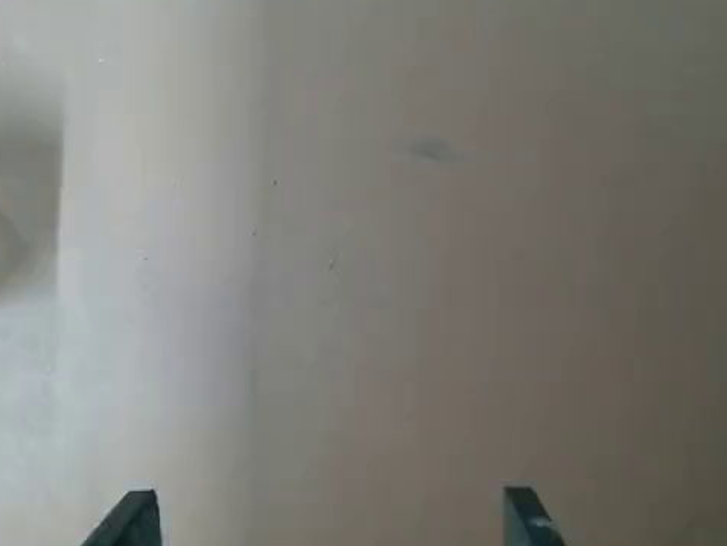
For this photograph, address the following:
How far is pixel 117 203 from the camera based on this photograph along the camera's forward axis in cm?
60.7

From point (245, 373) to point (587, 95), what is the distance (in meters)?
0.447

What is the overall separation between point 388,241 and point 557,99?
21.9 cm

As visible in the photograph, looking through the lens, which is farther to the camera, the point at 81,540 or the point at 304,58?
the point at 81,540

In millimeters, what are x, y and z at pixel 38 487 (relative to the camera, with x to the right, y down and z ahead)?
(-352, 233, 631)

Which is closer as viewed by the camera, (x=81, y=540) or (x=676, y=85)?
(x=676, y=85)

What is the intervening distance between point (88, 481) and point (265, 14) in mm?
522

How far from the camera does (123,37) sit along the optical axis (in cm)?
59.5

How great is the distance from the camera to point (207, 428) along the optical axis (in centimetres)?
62.0

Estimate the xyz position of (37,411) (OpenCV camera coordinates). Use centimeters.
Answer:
(-34.8, 14.8, 62.5)

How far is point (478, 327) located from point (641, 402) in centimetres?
18.8

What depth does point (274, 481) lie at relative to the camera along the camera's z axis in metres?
0.622

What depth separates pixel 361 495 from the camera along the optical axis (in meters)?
0.620

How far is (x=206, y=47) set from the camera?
0.593 metres

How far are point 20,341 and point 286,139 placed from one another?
1.159ft

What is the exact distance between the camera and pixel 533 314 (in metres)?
0.602

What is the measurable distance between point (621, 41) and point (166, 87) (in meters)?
0.454

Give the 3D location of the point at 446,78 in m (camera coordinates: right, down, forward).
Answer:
(0.083, -0.193, 0.588)

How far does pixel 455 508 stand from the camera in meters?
0.618

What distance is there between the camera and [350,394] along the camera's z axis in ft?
2.012

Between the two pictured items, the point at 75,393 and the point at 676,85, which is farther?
the point at 75,393
